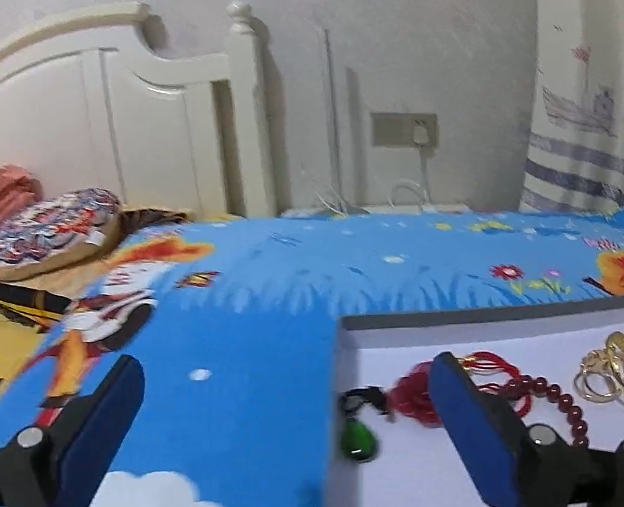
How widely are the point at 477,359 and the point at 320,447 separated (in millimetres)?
129

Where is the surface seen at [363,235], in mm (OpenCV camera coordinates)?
(63, -22, 456)

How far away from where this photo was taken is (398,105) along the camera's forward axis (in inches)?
34.83

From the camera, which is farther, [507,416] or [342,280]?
[342,280]

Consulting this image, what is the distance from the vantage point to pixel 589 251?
38.8 centimetres

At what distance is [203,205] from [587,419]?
97.5 cm

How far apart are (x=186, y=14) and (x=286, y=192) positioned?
1.876ft

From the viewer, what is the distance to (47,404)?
22.4 cm

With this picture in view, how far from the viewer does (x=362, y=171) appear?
0.967 meters

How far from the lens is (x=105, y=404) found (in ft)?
0.260

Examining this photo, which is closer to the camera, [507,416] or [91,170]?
[507,416]

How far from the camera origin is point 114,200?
0.784 meters

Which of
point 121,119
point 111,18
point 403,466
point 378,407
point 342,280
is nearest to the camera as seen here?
point 403,466

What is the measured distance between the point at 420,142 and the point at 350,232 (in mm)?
570

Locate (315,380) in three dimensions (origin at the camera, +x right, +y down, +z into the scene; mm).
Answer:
(3, 90, 256)

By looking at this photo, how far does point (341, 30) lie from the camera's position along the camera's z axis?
2.662ft

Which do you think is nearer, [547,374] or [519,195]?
[547,374]

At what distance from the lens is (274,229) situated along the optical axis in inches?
18.78

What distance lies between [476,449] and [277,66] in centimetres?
95.0

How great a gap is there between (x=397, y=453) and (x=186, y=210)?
0.904 m

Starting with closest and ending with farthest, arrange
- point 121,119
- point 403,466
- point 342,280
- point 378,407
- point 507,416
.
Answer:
point 507,416, point 403,466, point 378,407, point 342,280, point 121,119

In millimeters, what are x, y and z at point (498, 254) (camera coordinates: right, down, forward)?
(218, 1, 398)

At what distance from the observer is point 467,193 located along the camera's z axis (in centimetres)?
96.7
